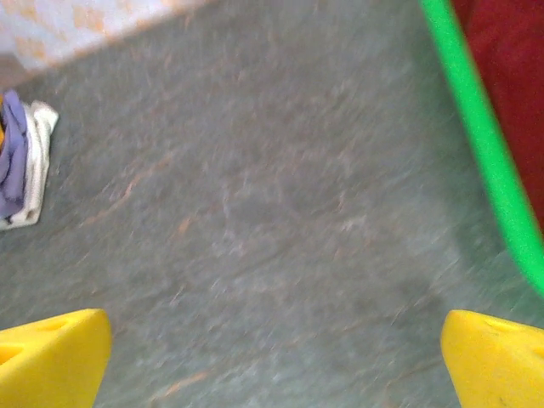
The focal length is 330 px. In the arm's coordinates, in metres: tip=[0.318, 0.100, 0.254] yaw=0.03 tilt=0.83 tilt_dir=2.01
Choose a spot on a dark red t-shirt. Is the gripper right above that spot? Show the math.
Dark red t-shirt: pixel (501, 50)
Going straight down, the gripper lands at: (380, 306)
Offset right in the picture ~ 0.117 m
Offset up in the picture ~ 0.193 m
Picture right, in the arm's axes = (cos(yaw), sin(yaw)) = (cos(0.03), sin(0.03)) = (1.000, 0.030)
Picture up, in the arm's axes = (-sin(yaw), cos(yaw)) = (-0.030, 1.000)
Move = offset right * picture right + offset up * picture up = 0.117 * (1.000, 0.030) + 0.193 * (-0.030, 1.000) = (0.111, 0.197) m
Target = tip + move = (0.318, 0.100) + (0.111, 0.197) = (0.429, 0.297) m
Distance to move = sqrt(0.111**2 + 0.197**2) = 0.226 m
Lined up (within 0.02 m)? 0.226 >= 0.02, so no
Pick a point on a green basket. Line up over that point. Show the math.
Green basket: pixel (476, 127)
Going straight down, the gripper lands at: (380, 306)
Offset right in the picture ~ 0.085 m
Offset up in the picture ~ 0.119 m
Picture right, in the arm's axes = (cos(yaw), sin(yaw)) = (cos(0.03), sin(0.03)) = (1.000, 0.030)
Picture up, in the arm's axes = (-sin(yaw), cos(yaw)) = (-0.030, 1.000)
Move = offset right * picture right + offset up * picture up = 0.085 * (1.000, 0.030) + 0.119 * (-0.030, 1.000) = (0.081, 0.122) m
Target = tip + move = (0.318, 0.100) + (0.081, 0.122) = (0.399, 0.222) m
Distance to move = sqrt(0.081**2 + 0.122**2) = 0.146 m
Lined up before the move (within 0.02 m)? 0.146 >= 0.02, so no
